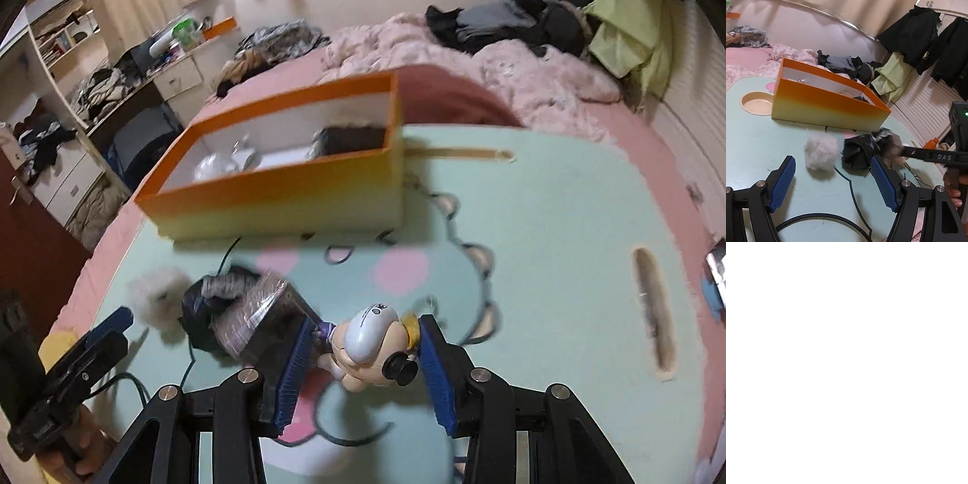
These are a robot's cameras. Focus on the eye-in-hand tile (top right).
range to the white fluffy ball located at (821, 155): 4.9 inches.
the pale green table located at (739, 148) / the white fluffy ball located at (821, 155) distance: 3.8 inches.
closer to camera (the pale green table located at (739, 148) vs pixel (853, 178)): The pale green table located at (739, 148).
pixel (834, 215) depth from viewpoint: 4.2 inches.
pixel (768, 164) distance from viewpoint: 4.5 inches.
pixel (776, 190) camera distance: 2.5 inches.
depth order pixel (904, 185) vs pixel (765, 34) - farther: Pixel (765, 34).
camera-to-pixel (873, 129) distance: 11.7 inches.
